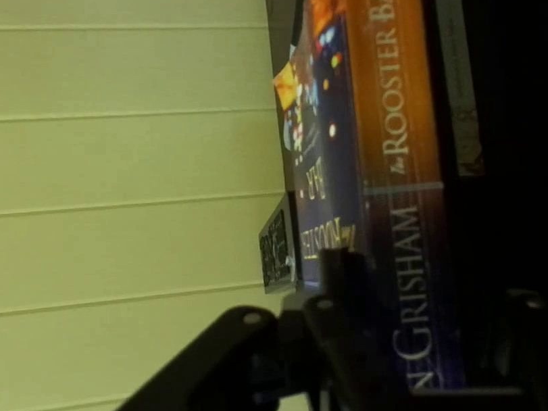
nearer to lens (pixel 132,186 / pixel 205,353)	pixel 205,353
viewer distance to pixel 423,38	15 centimeters
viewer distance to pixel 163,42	47 centimeters
